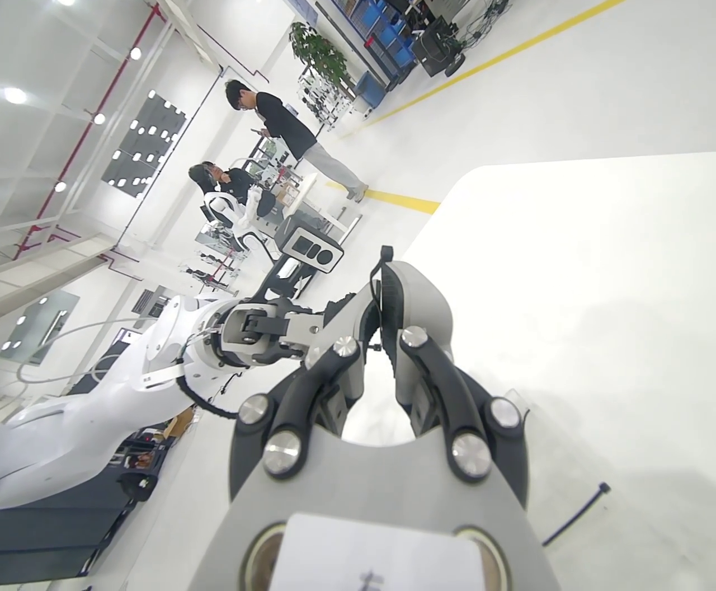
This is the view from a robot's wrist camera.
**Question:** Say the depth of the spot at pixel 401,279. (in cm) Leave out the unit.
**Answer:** 10.9

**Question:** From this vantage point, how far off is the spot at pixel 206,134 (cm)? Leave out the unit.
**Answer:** 534.7

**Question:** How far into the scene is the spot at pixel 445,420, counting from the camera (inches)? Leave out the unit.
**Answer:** 2.5

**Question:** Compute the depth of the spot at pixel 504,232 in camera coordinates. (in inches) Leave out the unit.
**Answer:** 14.9

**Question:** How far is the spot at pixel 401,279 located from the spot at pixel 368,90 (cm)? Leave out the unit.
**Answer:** 558.3

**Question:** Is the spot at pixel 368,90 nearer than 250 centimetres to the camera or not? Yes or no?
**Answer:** no

